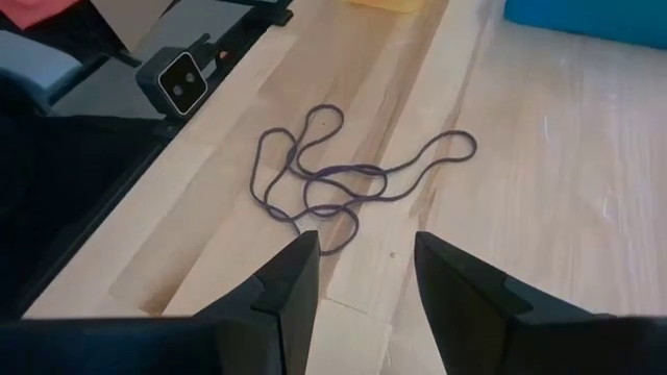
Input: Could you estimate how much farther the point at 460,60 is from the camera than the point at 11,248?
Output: Approx. 0.074 meters
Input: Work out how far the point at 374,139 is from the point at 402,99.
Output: Approx. 0.054 meters
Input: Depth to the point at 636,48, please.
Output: Approx. 0.317 meters
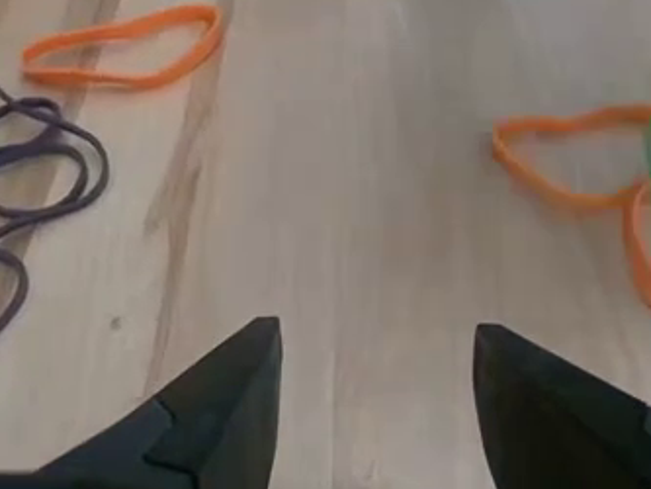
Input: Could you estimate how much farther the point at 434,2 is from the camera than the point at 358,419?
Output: Approx. 0.101 meters
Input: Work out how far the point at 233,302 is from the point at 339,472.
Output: Approx. 0.056 meters
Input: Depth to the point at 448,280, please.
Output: Approx. 0.186 meters
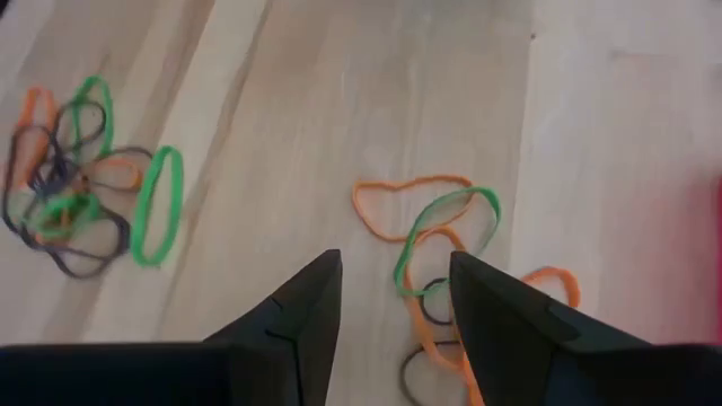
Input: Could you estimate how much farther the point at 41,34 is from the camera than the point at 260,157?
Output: Approx. 0.055 meters
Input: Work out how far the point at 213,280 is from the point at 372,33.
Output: Approx. 0.194 meters
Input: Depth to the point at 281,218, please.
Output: Approx. 0.222 meters
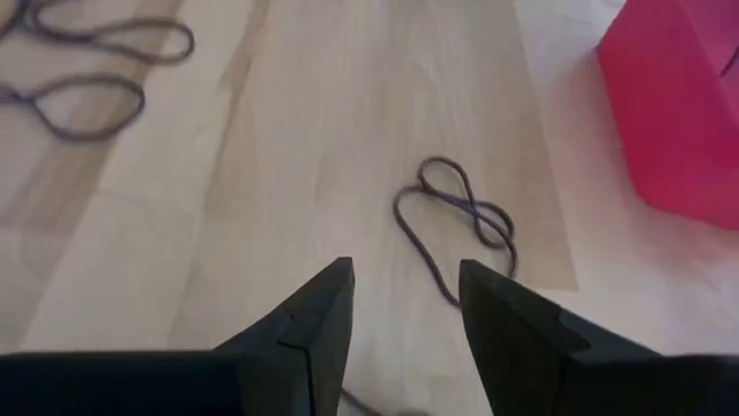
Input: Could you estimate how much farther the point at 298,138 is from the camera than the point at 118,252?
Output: Approx. 0.047 meters
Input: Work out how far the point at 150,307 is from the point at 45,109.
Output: Approx. 0.111 meters
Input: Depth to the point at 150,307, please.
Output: Approx. 0.144 meters
